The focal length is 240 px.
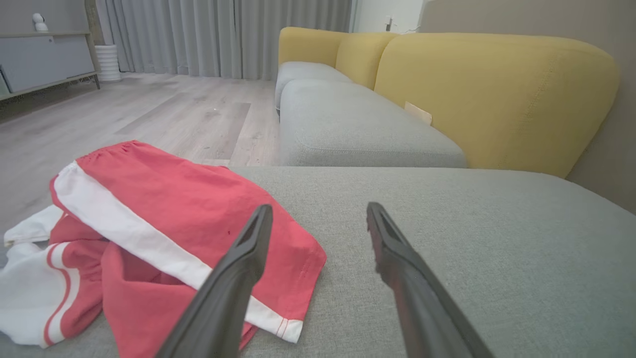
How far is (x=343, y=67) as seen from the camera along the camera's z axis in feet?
7.548

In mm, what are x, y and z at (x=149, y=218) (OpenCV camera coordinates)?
(-145, 25, 206)

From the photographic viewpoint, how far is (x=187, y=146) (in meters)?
1.358

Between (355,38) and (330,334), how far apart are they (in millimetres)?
2359

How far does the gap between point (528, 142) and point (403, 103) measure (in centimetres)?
67.2

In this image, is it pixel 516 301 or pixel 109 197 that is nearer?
pixel 109 197

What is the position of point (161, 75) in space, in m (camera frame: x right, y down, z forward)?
(-2.053, -1.508, 3.114)

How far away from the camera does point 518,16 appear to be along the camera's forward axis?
0.934m

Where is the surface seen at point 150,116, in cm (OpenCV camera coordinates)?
(-121.2, -53.3, 172.5)

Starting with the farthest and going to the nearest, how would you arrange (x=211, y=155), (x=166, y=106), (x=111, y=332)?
(x=166, y=106)
(x=211, y=155)
(x=111, y=332)

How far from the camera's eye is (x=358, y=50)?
6.142 ft

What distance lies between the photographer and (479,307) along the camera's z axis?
235mm

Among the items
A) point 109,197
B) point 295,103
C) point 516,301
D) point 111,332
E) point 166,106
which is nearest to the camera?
point 111,332

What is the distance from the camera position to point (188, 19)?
2962 mm

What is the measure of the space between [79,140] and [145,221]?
1632 millimetres

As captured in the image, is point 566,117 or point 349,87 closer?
point 566,117

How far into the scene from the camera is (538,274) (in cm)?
27.4

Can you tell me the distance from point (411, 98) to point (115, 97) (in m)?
2.469

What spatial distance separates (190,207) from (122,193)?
61 millimetres

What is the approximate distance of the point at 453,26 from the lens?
4.332 feet

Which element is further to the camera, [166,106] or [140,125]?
[166,106]

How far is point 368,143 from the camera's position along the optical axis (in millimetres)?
699

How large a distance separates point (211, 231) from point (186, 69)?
152.67 inches
